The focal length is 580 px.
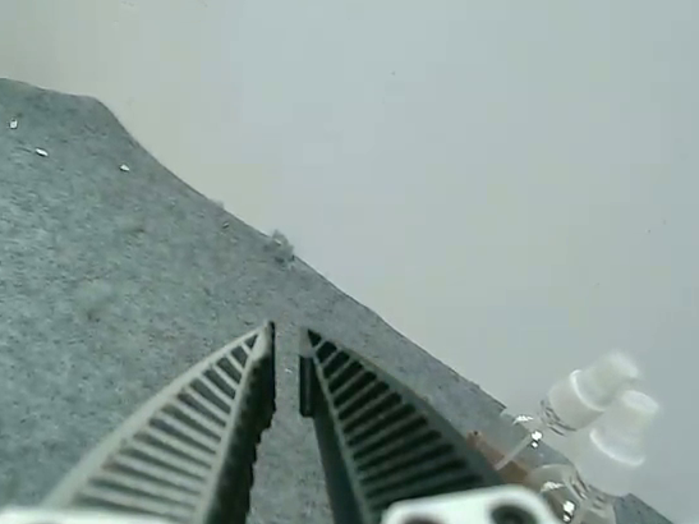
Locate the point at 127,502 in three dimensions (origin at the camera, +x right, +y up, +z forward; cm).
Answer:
(-3.1, -3.3, 8.1)

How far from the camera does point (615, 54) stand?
441 mm

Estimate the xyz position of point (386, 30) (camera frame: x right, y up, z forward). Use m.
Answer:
(0.033, 0.206, 0.510)

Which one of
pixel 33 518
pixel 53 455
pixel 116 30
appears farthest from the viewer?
pixel 116 30

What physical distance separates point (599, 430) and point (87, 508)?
24.5 cm

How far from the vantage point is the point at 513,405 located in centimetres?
53.6

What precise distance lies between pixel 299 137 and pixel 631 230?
313 mm

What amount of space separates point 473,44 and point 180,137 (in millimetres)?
332

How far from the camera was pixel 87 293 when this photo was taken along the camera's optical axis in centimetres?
38.4

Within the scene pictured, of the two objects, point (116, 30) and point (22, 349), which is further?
point (116, 30)

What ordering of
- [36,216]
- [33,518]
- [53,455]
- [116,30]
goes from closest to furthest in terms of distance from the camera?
[33,518]
[53,455]
[36,216]
[116,30]

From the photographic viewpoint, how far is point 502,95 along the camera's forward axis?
48.2 centimetres

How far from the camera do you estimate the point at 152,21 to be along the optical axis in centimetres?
62.2

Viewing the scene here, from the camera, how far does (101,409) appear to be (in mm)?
320

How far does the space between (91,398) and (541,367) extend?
37.4cm

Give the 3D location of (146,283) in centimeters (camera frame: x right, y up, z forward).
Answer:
(-14.9, -1.5, 42.2)

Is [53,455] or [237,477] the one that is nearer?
[237,477]

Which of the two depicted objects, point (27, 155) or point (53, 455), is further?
point (27, 155)

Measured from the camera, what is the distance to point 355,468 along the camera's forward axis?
0.093 meters

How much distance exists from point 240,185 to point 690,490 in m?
0.502

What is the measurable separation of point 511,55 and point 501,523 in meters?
0.458

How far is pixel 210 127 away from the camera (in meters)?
0.618

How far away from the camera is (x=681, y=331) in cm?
46.5
